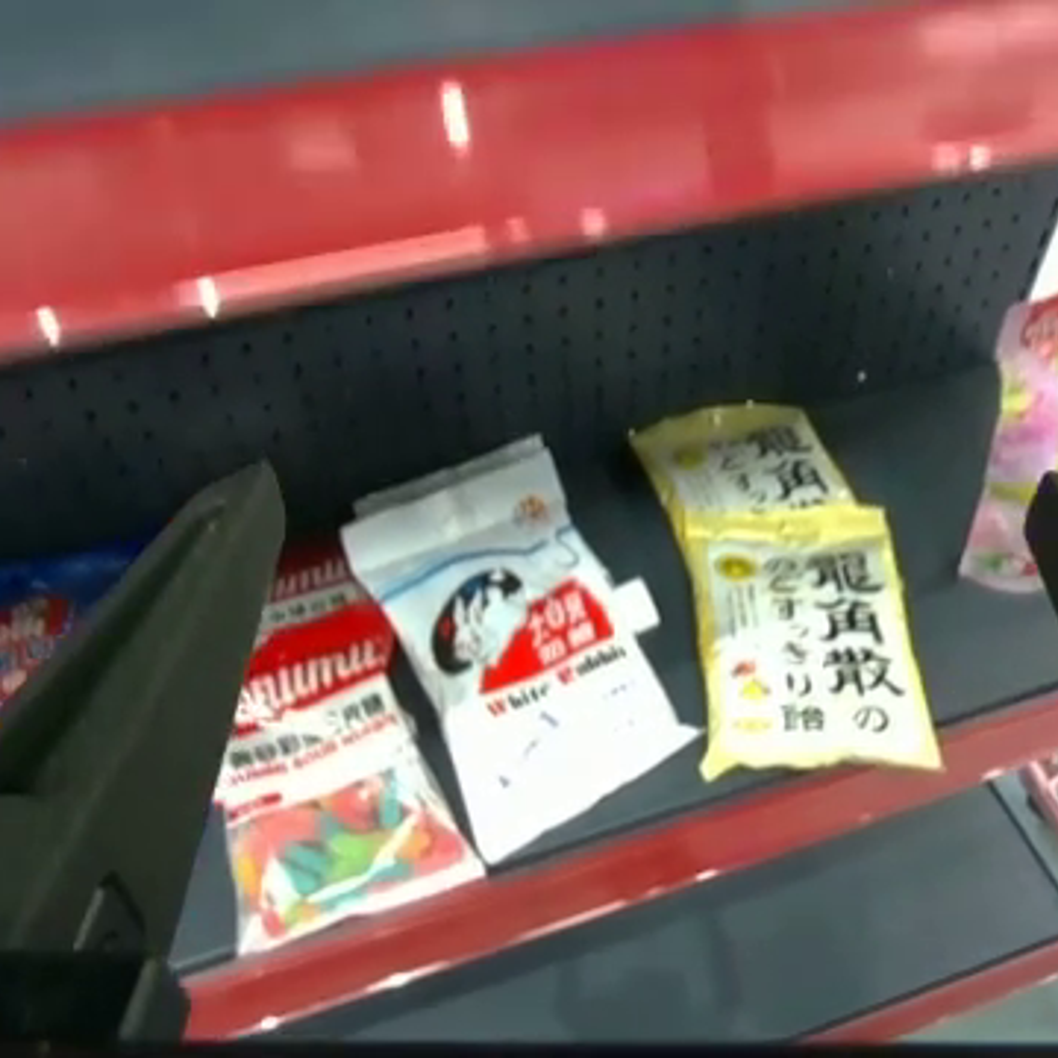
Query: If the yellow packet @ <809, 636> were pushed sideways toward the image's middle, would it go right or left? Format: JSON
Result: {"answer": "left"}
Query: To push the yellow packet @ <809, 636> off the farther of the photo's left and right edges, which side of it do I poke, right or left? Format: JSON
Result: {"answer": "right"}
